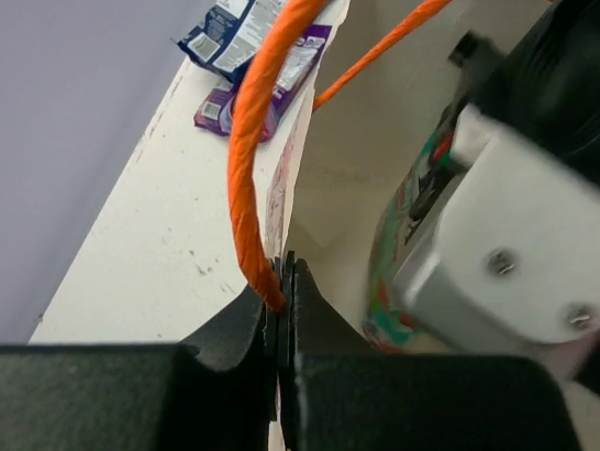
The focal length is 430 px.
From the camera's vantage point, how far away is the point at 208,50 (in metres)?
0.543

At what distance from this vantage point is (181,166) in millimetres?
586

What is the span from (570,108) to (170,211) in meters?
0.518

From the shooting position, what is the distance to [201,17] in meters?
0.656

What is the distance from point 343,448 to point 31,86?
2.142 ft

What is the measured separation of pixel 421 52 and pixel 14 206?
60.5 cm

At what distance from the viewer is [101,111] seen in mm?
628

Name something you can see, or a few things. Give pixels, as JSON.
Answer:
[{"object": "orange loop handle", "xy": [250, 135]}]

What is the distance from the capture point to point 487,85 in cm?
13.6

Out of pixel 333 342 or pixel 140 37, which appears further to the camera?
pixel 140 37

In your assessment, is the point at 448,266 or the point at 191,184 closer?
the point at 448,266

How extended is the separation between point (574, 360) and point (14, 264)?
2.361ft

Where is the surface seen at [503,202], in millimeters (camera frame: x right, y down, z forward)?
(46, -5, 96)

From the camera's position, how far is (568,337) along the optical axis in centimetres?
9.0

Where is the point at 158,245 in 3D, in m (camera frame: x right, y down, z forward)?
(-0.186, 0.027, 0.569)

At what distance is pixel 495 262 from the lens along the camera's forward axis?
3.77 inches

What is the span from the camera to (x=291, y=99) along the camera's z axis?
0.515m
